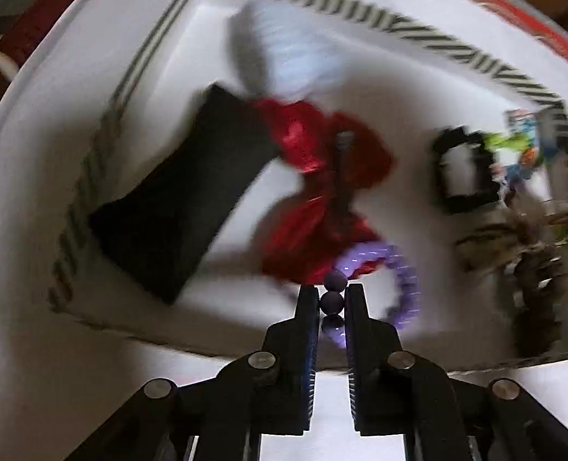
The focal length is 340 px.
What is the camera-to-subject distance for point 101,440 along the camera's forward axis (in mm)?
55

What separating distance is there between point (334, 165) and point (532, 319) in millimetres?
162

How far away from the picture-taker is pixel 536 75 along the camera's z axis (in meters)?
0.28

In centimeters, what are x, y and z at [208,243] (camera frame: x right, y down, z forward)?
(-3.5, 0.6, 15.3)

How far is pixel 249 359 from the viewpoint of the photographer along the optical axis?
83 mm

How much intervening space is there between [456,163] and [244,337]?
0.18 meters

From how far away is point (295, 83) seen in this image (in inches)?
6.45

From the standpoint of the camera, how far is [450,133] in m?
0.20

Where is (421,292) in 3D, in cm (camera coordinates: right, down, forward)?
(7.8, 3.6, 18.0)

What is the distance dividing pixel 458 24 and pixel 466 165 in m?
0.19

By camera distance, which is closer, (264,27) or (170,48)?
(264,27)

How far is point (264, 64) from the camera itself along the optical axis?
161mm

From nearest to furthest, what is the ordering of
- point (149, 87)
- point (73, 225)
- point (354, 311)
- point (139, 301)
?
point (354, 311) < point (73, 225) < point (139, 301) < point (149, 87)

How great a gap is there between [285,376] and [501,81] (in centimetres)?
28.2

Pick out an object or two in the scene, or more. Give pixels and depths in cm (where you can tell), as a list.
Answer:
- purple bead bracelet (387, 272)
- pale blue pouch (289, 54): 15.8 cm
- black bracelet (462, 174)
- black pouch (179, 190): 14.3 cm
- red pouch (326, 168): 17.0 cm

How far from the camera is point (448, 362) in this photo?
0.17 metres

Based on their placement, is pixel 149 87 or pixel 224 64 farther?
pixel 224 64

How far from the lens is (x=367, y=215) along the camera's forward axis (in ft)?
0.61
